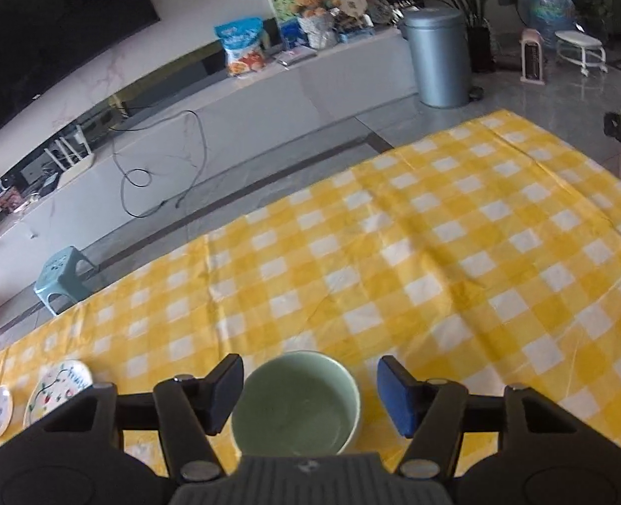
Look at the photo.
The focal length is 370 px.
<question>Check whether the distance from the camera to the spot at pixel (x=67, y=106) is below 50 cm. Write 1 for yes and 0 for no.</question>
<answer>0</answer>
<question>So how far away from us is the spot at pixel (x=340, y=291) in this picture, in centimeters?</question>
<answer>That's 37.1 cm.</answer>
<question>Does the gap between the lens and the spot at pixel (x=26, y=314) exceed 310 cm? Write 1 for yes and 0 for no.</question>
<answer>0</answer>
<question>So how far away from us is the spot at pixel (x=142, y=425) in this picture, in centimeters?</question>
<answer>Roughly 8.1 cm from the viewpoint.</answer>
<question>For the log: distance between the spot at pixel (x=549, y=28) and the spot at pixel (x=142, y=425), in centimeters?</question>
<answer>It's about 232.0 cm.</answer>
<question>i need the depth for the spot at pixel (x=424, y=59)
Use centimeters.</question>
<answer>Estimated at 127.3 cm.</answer>
